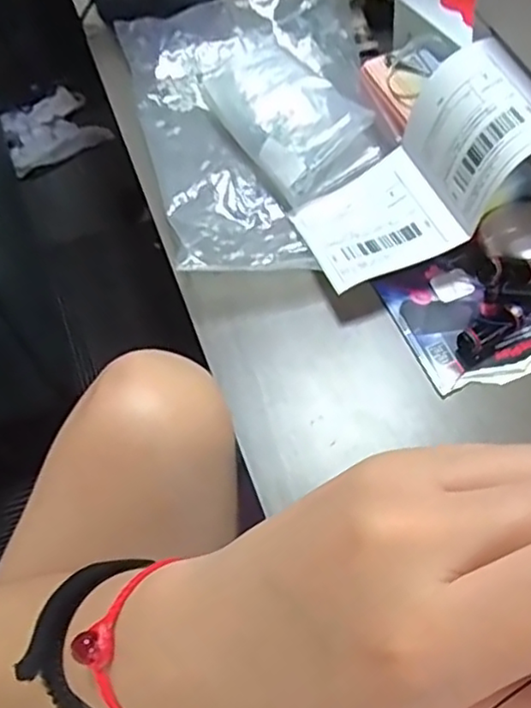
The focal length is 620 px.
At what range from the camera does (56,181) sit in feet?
5.691

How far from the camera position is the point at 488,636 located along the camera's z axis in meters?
0.089

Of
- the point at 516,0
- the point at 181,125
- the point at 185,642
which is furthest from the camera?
the point at 181,125

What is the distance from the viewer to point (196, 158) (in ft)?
1.773

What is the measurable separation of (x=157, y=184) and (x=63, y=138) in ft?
4.252

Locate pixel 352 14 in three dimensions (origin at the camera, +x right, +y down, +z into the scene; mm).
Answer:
(85, -270, 604)

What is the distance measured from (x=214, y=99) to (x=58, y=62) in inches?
55.19

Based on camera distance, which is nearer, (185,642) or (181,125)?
(185,642)

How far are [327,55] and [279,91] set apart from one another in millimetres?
90

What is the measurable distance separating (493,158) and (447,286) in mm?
84

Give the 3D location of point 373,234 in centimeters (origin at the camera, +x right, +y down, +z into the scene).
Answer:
(8.2, -7.8, 46.8)

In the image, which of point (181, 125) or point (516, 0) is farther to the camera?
point (181, 125)

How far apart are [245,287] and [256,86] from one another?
0.163 meters

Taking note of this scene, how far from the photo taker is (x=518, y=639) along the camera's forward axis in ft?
0.282

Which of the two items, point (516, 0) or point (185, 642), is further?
point (516, 0)

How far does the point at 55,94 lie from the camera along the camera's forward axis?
1.820 m

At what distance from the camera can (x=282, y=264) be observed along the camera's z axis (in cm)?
46.3

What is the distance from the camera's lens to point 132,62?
2.012 ft

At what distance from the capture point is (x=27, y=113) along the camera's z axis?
1.801 meters

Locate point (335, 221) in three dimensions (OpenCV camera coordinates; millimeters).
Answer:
(57, -88, 484)

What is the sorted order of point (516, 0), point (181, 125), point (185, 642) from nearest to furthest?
point (185, 642) < point (516, 0) < point (181, 125)

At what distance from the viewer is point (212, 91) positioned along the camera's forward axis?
565mm

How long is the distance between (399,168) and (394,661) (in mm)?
452
